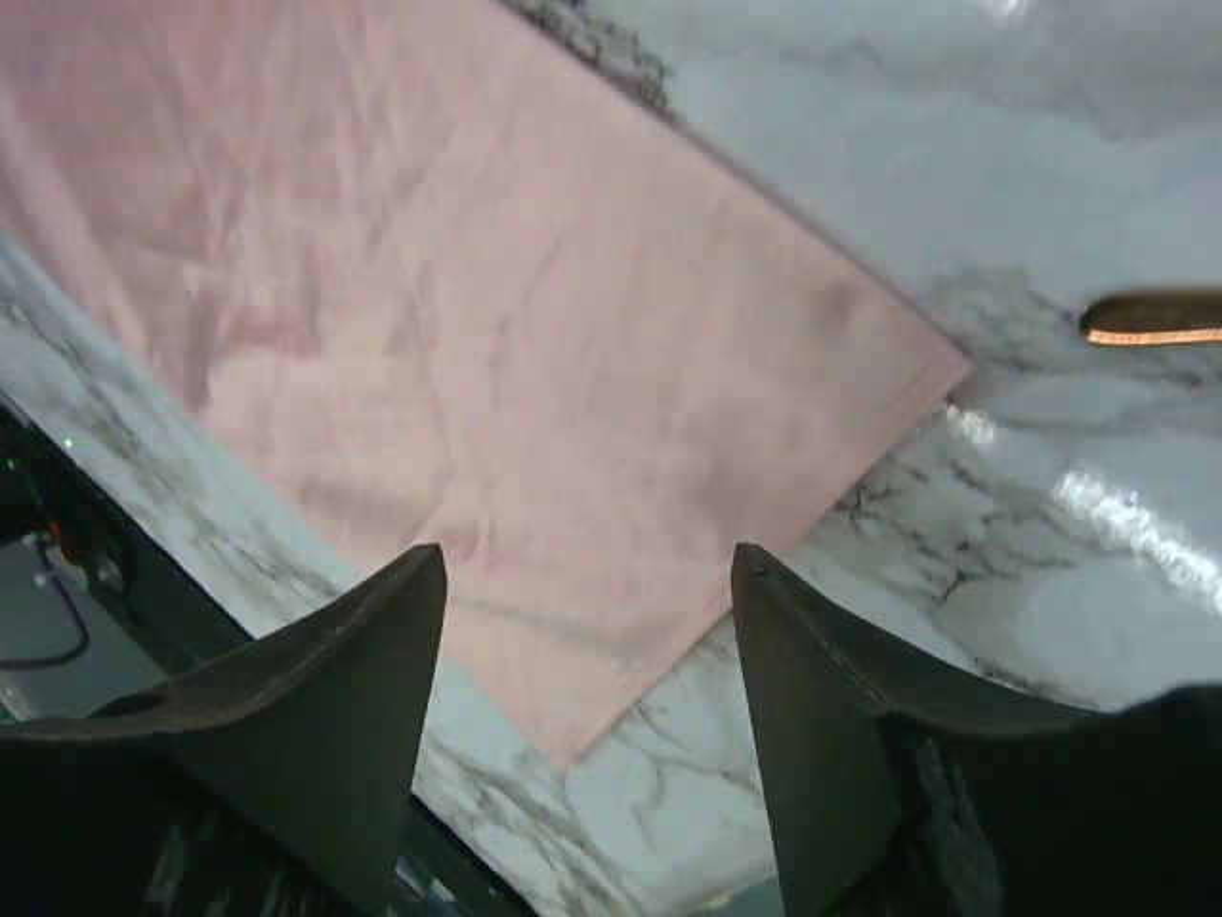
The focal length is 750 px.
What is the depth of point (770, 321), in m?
0.189
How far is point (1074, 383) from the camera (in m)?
0.159
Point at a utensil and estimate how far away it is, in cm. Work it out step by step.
Position in the image: (1154, 316)
Edges: (1150, 289), (1150, 344)
Size in pixels = 344 − 289 = 55 px
Physical size ≈ 1.1 cm
Distance from the camera = focal length × physical size / size in pixels = 750 × 1.1 / 55 = 15.0 cm
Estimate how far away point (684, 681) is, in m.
0.261
